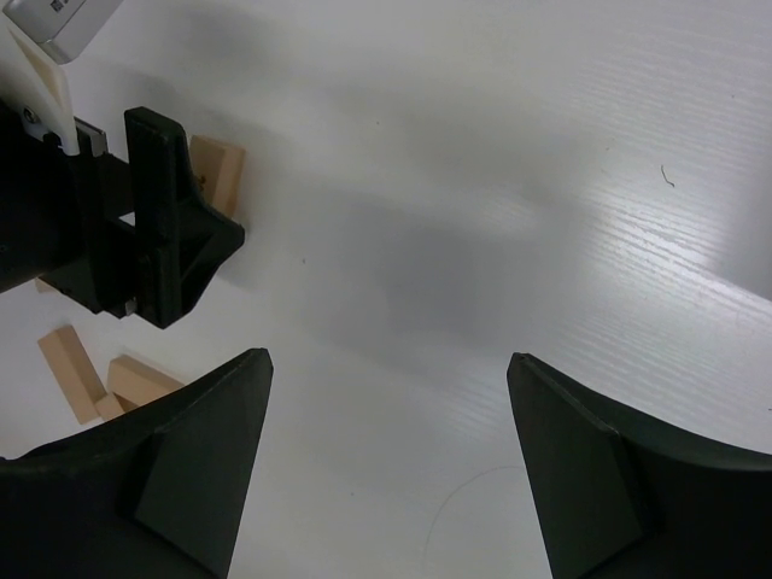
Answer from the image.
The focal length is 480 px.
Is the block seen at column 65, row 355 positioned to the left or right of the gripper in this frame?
Left.
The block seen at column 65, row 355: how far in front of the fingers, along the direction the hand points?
Around 12.2 cm.
